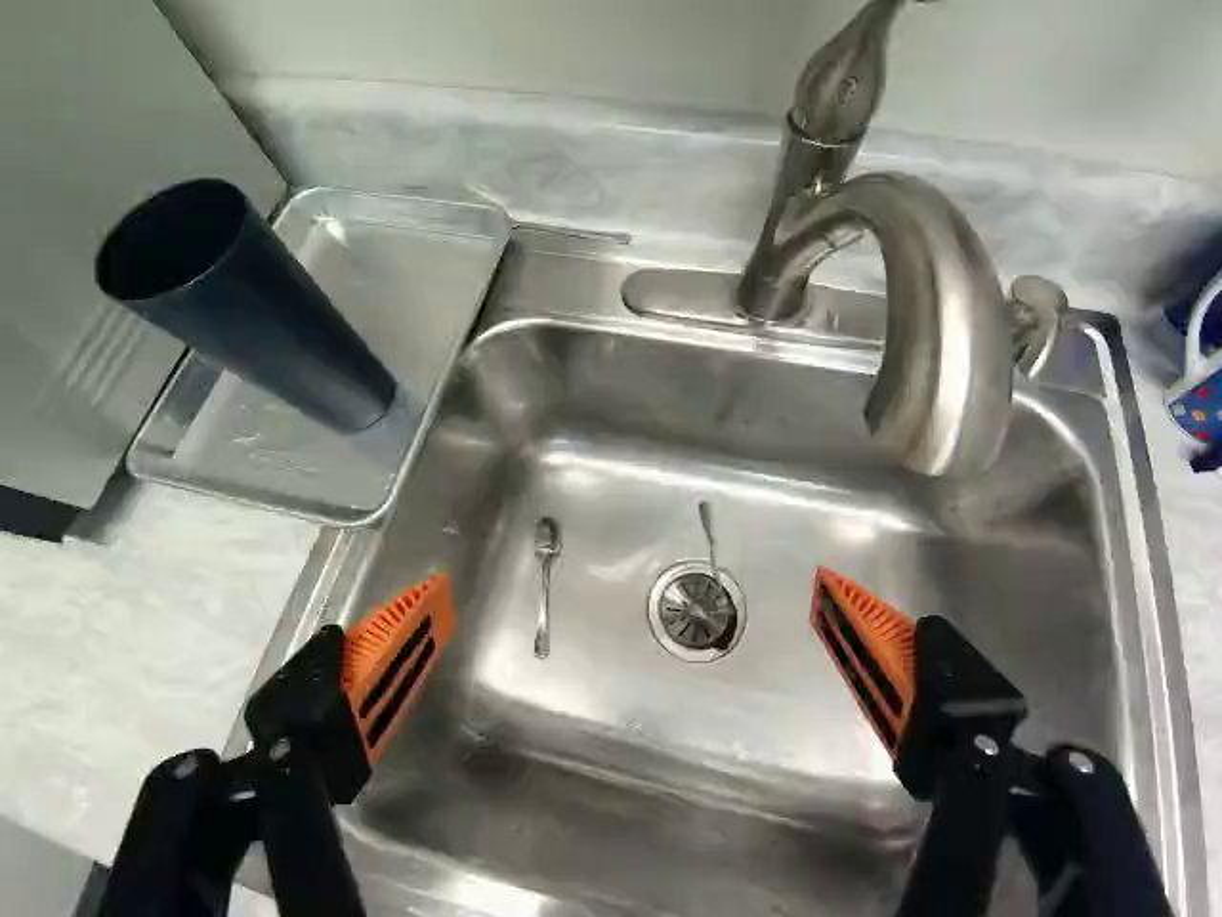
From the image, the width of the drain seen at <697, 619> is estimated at 11.3cm.
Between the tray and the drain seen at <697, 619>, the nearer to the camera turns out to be the tray.
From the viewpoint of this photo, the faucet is 17.0cm away.
